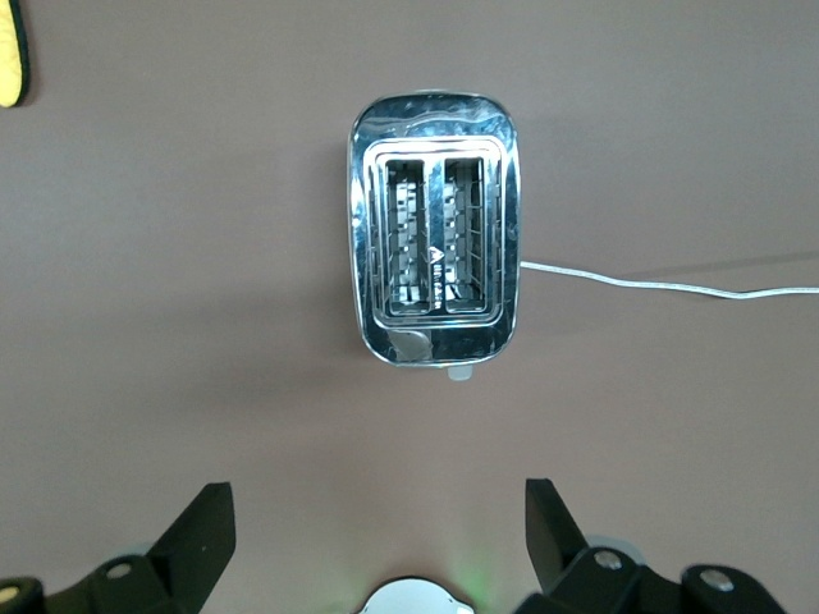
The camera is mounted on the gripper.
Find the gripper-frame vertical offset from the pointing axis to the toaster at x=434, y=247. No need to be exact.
3 in up.

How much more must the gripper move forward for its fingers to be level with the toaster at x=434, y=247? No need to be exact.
12 in.

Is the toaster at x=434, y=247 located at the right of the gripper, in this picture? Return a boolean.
True

